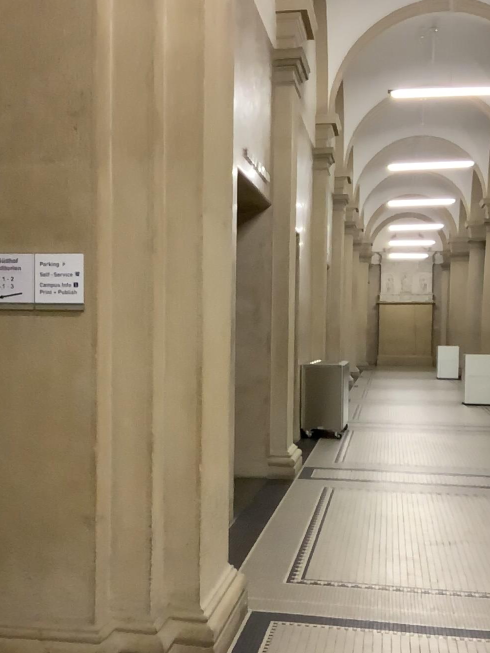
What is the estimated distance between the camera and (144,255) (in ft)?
11.3

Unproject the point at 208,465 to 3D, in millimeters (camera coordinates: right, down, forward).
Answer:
(-166, 624, 3580)

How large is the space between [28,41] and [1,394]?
4.78ft

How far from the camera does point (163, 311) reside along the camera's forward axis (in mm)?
3496

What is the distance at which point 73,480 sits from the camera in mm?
3297

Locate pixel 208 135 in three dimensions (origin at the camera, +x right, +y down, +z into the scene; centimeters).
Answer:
(-16, -84, 355)

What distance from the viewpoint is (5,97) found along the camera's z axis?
3.33m

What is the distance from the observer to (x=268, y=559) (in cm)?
488

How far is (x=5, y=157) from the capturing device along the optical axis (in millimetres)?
3336

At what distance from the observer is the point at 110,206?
3335mm

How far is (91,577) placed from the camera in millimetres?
3296

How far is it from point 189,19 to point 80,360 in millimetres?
1568

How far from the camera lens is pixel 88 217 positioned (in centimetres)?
328

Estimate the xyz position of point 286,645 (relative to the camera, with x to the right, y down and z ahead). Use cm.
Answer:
(20, 150, 372)
